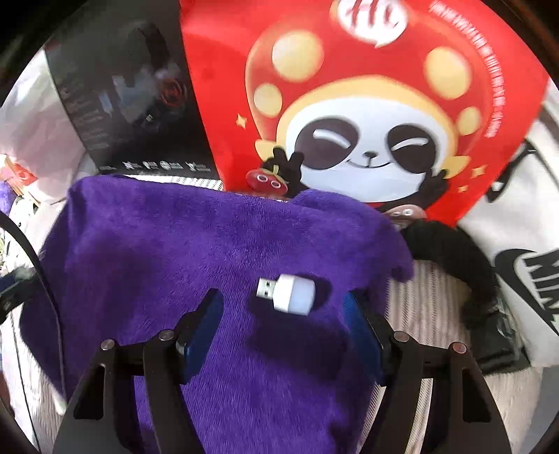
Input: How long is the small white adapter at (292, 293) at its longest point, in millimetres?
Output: ~36 mm
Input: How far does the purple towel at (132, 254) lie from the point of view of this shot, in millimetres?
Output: ~155 mm
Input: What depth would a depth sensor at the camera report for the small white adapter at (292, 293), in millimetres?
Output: ~122 mm
